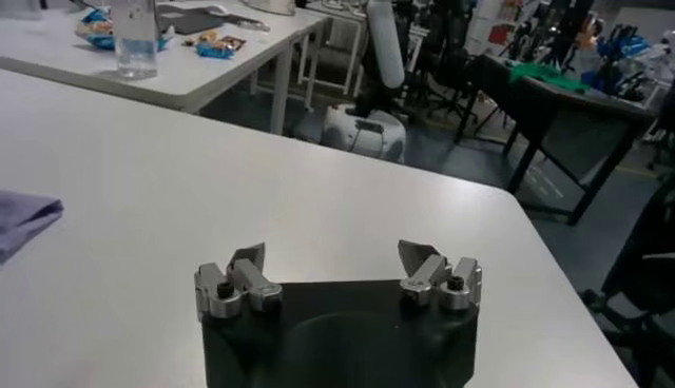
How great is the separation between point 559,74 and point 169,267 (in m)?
2.64

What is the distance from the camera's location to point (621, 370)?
31.0 cm

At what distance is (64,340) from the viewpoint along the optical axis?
235 millimetres

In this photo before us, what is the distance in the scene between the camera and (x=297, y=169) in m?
0.49

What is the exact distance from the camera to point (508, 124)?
3.78 meters

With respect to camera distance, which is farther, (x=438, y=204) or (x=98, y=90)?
(x=98, y=90)

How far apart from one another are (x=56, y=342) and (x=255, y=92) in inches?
119.17

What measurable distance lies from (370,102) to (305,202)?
202.7cm

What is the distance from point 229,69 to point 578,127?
199.2cm

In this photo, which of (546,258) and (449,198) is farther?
(449,198)

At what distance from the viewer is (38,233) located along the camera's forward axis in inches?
12.02

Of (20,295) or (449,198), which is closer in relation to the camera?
(20,295)

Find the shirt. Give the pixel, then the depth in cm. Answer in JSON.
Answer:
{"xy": [21, 218], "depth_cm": 30.9}

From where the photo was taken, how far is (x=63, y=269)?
281 millimetres

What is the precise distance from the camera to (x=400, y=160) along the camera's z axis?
2409mm

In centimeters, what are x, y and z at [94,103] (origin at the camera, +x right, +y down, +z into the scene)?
(-38.4, -14.6, 53.8)

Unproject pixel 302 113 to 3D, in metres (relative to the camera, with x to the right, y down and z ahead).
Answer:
(-0.325, -0.702, 2.899)

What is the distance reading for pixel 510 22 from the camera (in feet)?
14.50
